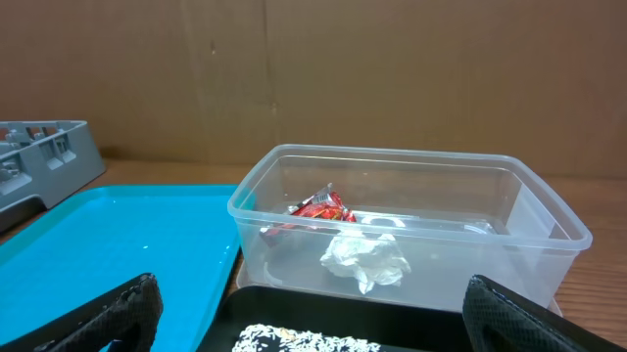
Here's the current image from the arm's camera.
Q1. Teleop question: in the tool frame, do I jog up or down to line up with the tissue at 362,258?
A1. down

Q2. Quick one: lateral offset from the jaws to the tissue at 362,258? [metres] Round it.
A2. 0.05 to the right

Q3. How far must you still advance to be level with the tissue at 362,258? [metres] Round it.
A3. 0.17

